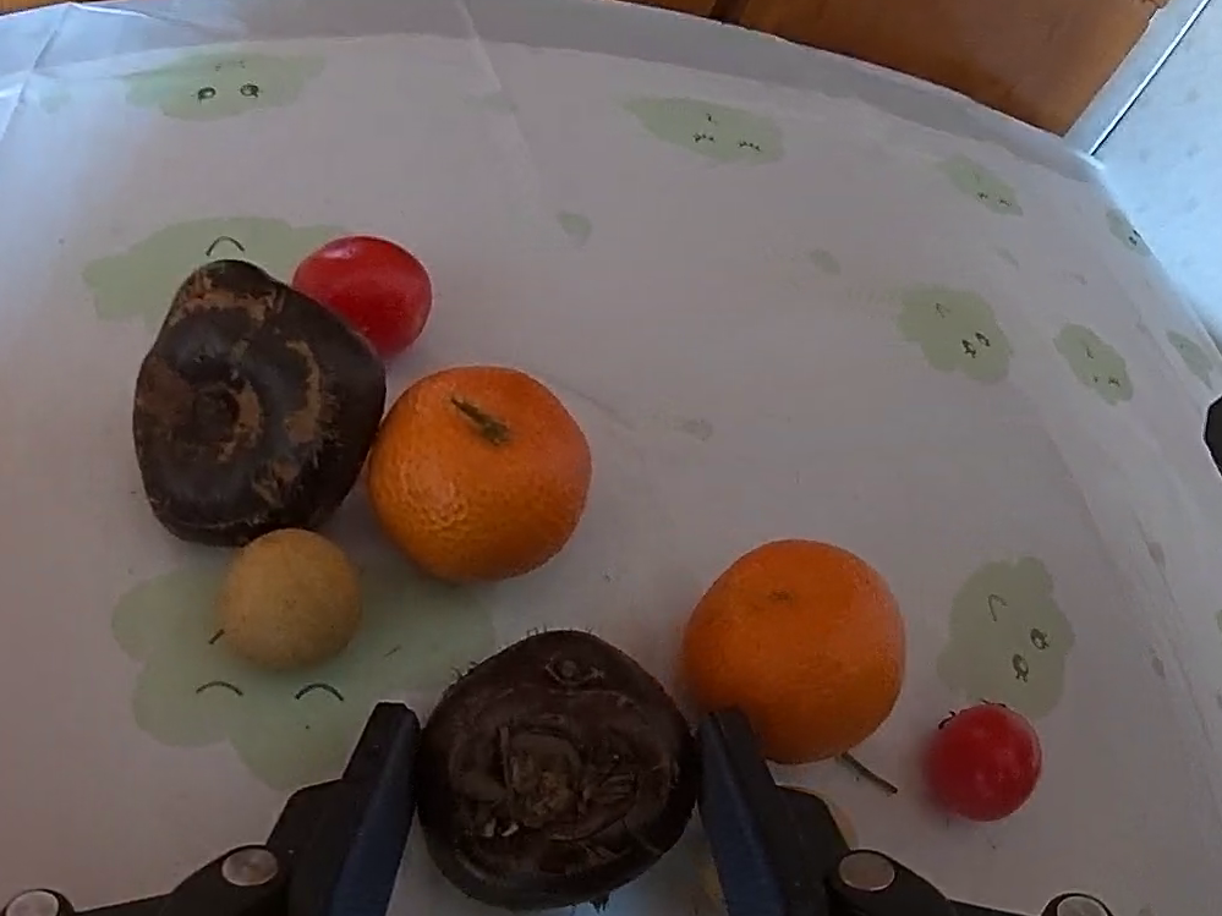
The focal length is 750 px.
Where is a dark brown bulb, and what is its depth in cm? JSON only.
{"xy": [558, 772], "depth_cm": 10.5}
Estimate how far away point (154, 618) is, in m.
0.12
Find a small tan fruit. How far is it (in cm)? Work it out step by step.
Location: (289, 598)
Edges: (289, 528), (289, 673)
Size in pixels = 673 - 528 = 145 px
Physical size ≈ 2.4 cm
Depth = focal length * physical size / size in pixels = 750 * 2.4 / 145 = 12.4 cm
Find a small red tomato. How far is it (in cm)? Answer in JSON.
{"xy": [984, 760], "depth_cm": 13.5}
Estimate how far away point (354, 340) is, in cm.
12.4
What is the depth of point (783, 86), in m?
0.31
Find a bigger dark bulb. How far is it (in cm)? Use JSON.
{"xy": [252, 405], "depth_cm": 11.9}
